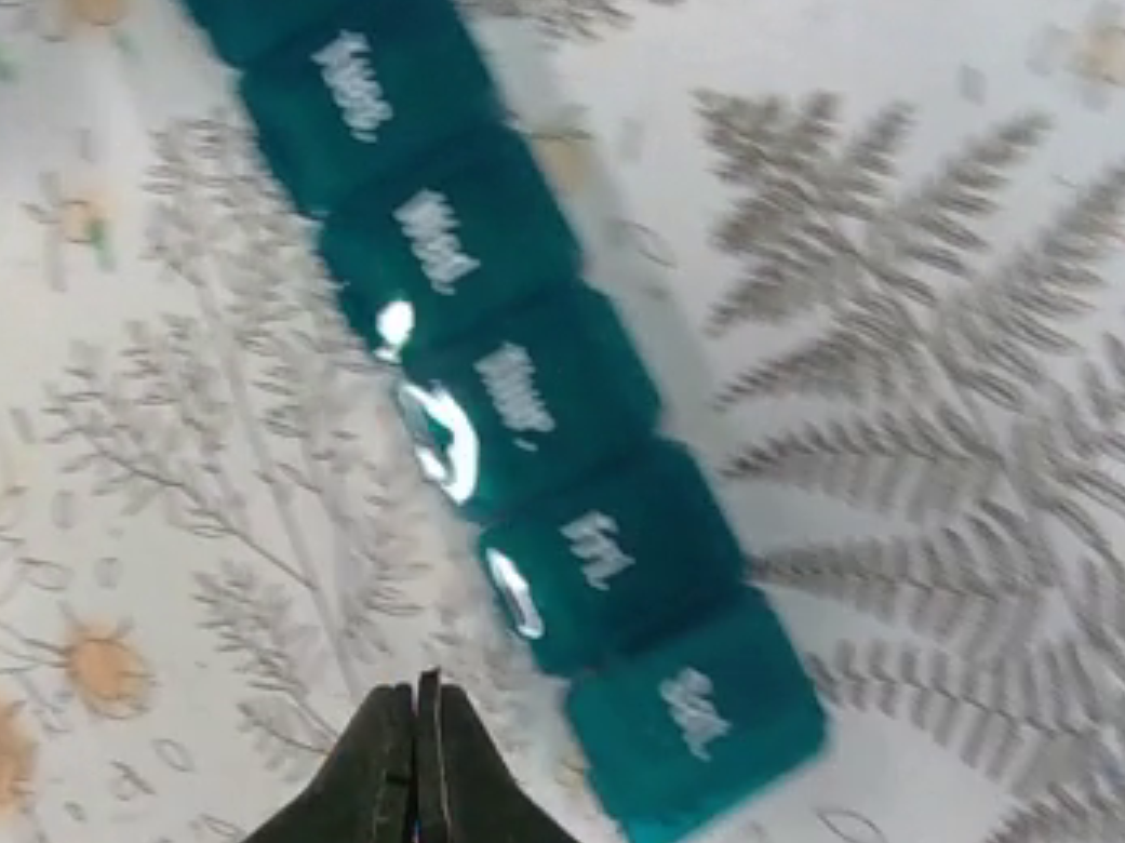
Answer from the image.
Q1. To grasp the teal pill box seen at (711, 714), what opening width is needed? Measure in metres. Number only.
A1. 0.038

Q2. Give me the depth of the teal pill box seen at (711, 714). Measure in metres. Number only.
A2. 0.200

